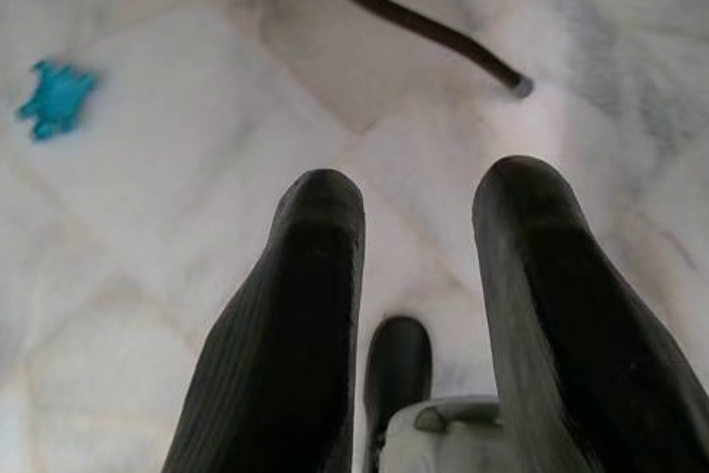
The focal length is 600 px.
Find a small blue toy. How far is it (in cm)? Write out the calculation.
Position in the image: (62, 90)
Endpoints: (41, 140), (69, 66)
Size in pixels = sqrt((69 - 41)^2 + (140 - 66)^2) = 79 px
Real size: about 9.0 cm
Depth = focal length * real size / size in pixels = 600 * 9.0 / 79 = 68.4 cm
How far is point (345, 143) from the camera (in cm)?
69.5
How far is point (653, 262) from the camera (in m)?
0.683
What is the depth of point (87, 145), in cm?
67.6
